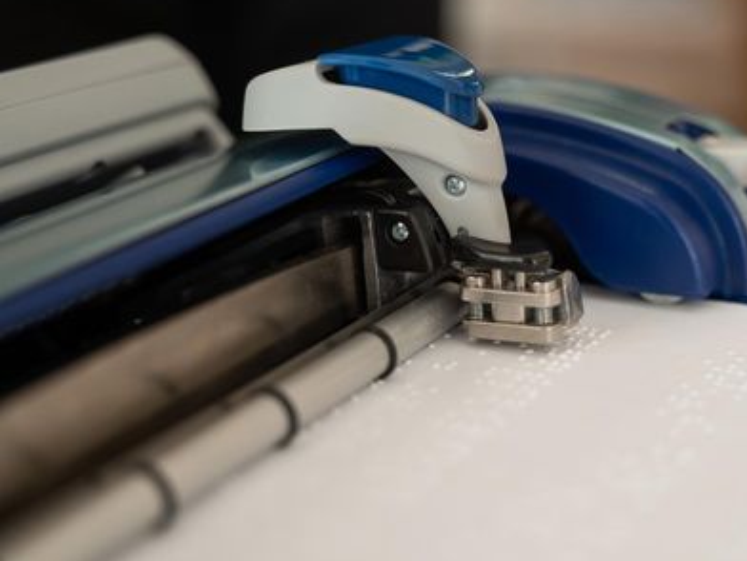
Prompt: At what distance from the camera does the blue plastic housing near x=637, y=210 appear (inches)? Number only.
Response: 20.8

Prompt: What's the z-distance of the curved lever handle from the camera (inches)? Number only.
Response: 19.6

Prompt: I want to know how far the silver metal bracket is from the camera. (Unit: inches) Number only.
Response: 19.6

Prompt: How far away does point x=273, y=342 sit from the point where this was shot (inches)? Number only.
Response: 19.0

